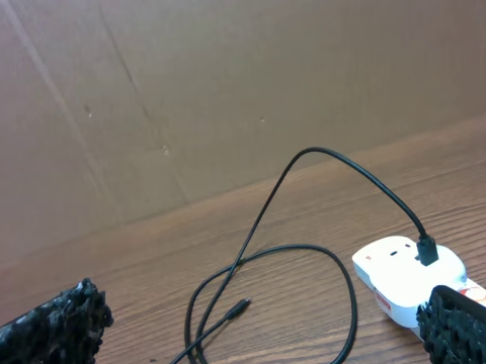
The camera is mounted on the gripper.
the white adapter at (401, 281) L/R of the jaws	right
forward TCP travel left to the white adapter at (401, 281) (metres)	0.133
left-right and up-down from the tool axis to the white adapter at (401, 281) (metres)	0.104 to the right, 0.111 down
